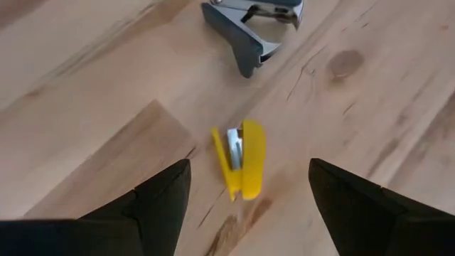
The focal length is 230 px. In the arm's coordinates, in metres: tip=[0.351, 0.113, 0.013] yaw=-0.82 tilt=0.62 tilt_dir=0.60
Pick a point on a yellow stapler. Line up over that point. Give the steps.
Yellow stapler: pixel (242, 160)
Spot straight below the gripper: (252, 168)
Gap right in the picture ≈ -0.004 m
Gap up in the picture ≈ 0.004 m
Picture right, in the arm's axes = (cos(yaw), sin(yaw)) = (cos(-0.82), sin(-0.82)) = (0.682, -0.731)
Picture up, in the arm's axes = (-sin(yaw), cos(yaw)) = (0.731, 0.682)
Move = gap right × picture right + gap up × picture up = -0.004 × (0.682, -0.731) + 0.004 × (0.731, 0.682) = (0.000, 0.006) m
Target = tip + move = (0.351, 0.113) + (0.000, 0.006) = (0.351, 0.119) m
Distance to move = √(0.000² + 0.006²) = 0.006 m
Lined up before moving (within 0.02 m)? 0.006 < 0.02, so yes
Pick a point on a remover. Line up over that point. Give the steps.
Remover: pixel (242, 45)
Spot straight below the gripper: (252, 168)
Gap right in the picture ≈ -0.004 m
Gap up in the picture ≈ 0.064 m
Picture right, in the arm's axes = (cos(yaw), sin(yaw)) = (cos(-0.82), sin(-0.82)) = (0.682, -0.731)
Picture up, in the arm's axes = (-sin(yaw), cos(yaw)) = (0.731, 0.682)
Move = gap right × picture right + gap up × picture up = -0.004 × (0.682, -0.731) + 0.064 × (0.731, 0.682) = (0.044, 0.047) m
Target = tip + move = (0.351, 0.113) + (0.044, 0.047) = (0.395, 0.160) m
Distance to move = √(0.044² + 0.047²) = 0.064 m
Lined up before moving (within 0.02 m)? 0.064 ≥ 0.02, so no
